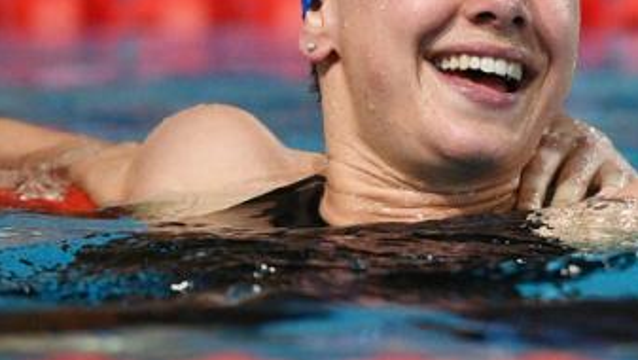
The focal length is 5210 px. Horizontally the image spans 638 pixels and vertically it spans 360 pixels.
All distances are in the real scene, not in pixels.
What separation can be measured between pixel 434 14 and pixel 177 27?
7422 mm

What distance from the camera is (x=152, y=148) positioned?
9683 mm

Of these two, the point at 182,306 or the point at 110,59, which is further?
the point at 110,59

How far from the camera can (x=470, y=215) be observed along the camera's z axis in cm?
888

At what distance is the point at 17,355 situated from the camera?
817 centimetres

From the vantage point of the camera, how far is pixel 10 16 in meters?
16.2

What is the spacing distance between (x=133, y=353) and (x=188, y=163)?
54.5 inches

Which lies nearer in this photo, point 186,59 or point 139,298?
point 139,298

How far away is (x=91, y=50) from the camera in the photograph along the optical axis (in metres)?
15.4

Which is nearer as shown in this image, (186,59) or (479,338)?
(479,338)

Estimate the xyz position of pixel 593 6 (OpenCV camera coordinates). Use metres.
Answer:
(0.82, -0.52, 15.64)

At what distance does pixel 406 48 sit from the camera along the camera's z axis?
28.0 ft

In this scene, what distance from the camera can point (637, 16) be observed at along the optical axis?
51.4 ft

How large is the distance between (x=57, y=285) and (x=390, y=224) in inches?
24.7

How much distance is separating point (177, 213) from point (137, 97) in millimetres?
4290

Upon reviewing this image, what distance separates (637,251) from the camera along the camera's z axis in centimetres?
841

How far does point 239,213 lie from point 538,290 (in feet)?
3.24

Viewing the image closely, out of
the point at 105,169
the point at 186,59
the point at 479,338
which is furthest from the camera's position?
the point at 186,59

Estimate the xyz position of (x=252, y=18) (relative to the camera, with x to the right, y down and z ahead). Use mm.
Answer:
(-204, -499, 16075)

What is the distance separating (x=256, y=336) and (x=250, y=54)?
6829 mm

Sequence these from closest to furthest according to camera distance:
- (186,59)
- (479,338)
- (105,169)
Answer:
(479,338) < (105,169) < (186,59)

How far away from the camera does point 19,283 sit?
28.3 ft

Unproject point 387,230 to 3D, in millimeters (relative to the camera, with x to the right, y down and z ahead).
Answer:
(115, 84, 8778)
